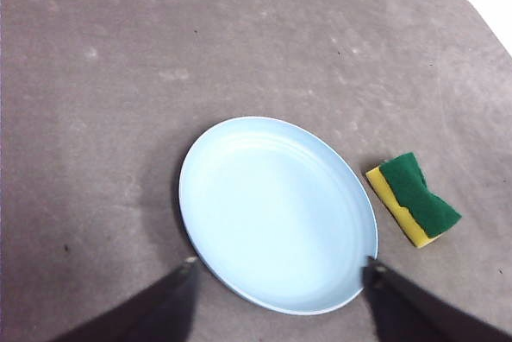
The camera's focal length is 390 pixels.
Find the plate. Give the pixel, then the depth in millimetres. If something is missing from the image, reply 'None'. (x=277, y=213), 377 millimeters
